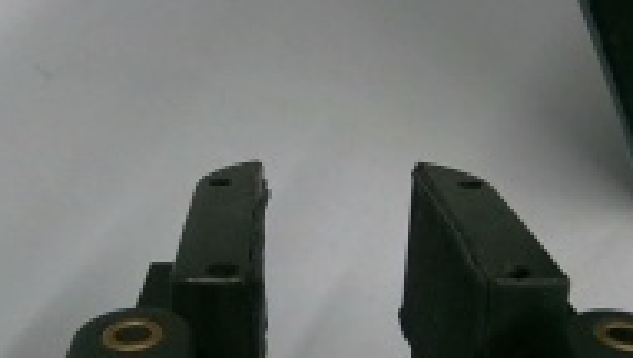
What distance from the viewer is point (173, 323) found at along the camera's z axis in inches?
3.08

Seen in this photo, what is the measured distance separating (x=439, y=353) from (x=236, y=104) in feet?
0.290

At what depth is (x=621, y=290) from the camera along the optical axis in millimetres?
165

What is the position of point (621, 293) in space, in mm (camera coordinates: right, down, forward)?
(70, 26, 165)

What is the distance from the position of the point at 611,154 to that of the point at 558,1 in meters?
0.051

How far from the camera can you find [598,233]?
0.172 metres

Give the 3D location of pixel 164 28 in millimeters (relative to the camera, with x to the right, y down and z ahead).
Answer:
(-36, -35, 171)

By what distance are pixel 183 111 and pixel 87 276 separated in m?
0.044

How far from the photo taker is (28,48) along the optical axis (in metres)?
0.159

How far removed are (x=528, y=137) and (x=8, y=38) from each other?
0.406 feet

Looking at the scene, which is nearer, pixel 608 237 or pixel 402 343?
pixel 402 343

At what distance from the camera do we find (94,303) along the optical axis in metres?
0.133

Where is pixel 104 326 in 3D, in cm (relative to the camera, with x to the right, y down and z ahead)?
(-2.4, 1.6, 7.8)

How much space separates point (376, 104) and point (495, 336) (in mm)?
101

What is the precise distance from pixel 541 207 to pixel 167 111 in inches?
3.52

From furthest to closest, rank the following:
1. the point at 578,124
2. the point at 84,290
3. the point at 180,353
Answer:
the point at 578,124
the point at 84,290
the point at 180,353

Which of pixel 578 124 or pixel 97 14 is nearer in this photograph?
pixel 97 14

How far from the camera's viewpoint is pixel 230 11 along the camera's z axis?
0.587 ft

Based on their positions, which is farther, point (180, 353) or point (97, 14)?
point (97, 14)

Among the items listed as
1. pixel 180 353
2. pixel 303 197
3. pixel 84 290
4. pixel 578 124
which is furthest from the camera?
pixel 578 124

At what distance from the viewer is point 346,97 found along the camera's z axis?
0.174 m

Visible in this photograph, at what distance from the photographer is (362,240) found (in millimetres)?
155

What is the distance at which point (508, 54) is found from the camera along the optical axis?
196mm
